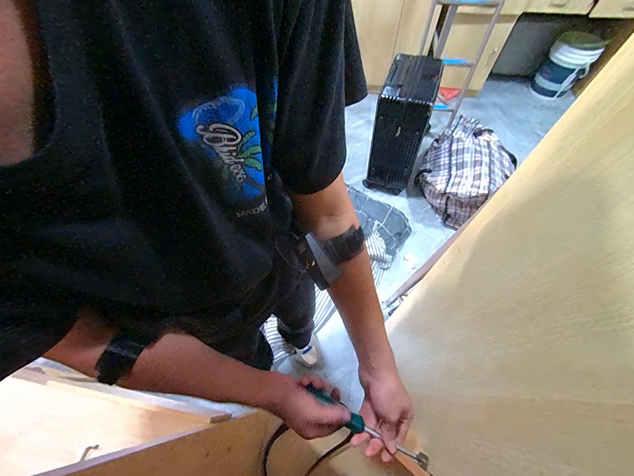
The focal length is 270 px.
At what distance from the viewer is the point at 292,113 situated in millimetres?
227

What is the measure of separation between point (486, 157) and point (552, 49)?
1.388 m

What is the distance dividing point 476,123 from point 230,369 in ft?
6.148

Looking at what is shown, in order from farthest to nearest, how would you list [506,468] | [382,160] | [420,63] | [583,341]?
[382,160] → [420,63] → [506,468] → [583,341]

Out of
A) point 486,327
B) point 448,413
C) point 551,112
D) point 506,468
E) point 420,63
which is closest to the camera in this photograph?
point 506,468

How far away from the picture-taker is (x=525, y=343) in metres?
0.260

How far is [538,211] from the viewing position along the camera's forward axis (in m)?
0.348

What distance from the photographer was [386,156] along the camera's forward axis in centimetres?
154.1

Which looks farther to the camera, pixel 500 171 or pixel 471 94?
pixel 471 94

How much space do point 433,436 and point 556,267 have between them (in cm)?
30.7

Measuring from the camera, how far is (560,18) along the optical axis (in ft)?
6.046

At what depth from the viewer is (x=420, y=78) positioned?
1.259 m

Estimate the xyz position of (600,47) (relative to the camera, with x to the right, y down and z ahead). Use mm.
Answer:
(1841, -1236, 1738)

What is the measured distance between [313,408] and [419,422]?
205 millimetres

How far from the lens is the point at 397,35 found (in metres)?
1.658

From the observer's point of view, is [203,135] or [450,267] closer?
[203,135]

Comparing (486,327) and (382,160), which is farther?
(382,160)

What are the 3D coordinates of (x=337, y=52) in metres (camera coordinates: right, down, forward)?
(0.017, -0.154, 0.222)

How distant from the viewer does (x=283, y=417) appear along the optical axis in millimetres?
368

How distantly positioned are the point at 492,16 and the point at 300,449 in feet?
7.708

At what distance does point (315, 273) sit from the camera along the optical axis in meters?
0.333

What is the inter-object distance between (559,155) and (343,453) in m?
1.156

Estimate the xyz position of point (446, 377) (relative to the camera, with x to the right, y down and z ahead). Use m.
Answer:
(0.199, 0.214, 0.411)
